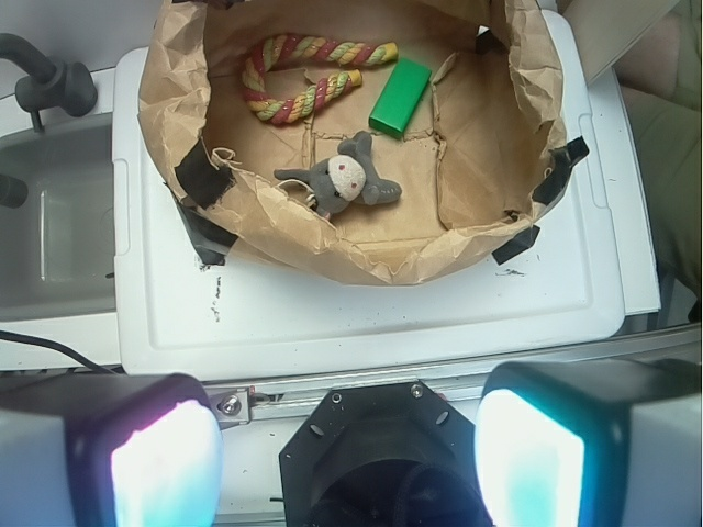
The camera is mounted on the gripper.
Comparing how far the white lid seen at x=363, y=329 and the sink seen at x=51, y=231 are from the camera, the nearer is the white lid.
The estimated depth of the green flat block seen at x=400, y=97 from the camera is 285 mm.
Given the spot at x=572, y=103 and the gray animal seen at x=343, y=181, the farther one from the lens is the spot at x=572, y=103.
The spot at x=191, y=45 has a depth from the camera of 199 mm.
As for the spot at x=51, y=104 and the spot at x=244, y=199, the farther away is the spot at x=51, y=104.
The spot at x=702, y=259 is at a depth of 373 mm.
